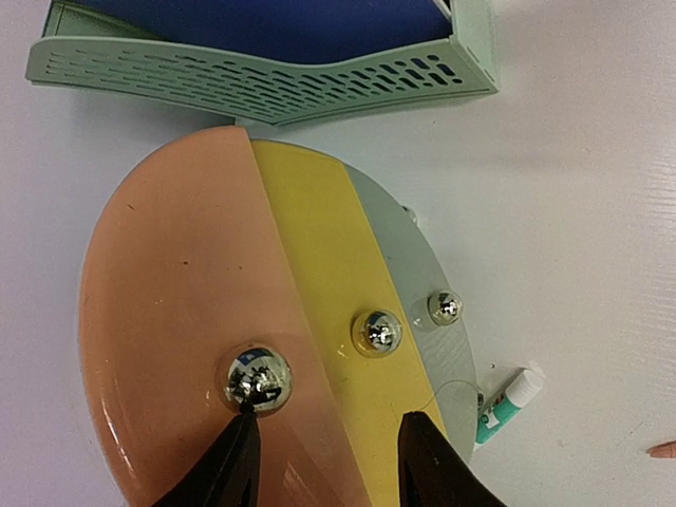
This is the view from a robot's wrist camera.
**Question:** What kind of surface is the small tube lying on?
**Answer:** It is lying on a plain, smooth, whitish surface.

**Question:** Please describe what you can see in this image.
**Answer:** A large rounded object with orange-pink, yellow and grey-green sections and shiny metallic knobs fills much of the view, with black gripper fingers at the bottom edge. Above it is a pale green container with slotted holes and something dark blue inside. A small green tube with a white cap lies to the right, near a small orange-brown item at the edge.

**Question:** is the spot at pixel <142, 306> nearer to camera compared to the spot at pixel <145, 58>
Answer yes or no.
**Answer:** Yes.

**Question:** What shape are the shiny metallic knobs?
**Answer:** The shiny metallic knobs are round, like small balls or domes.

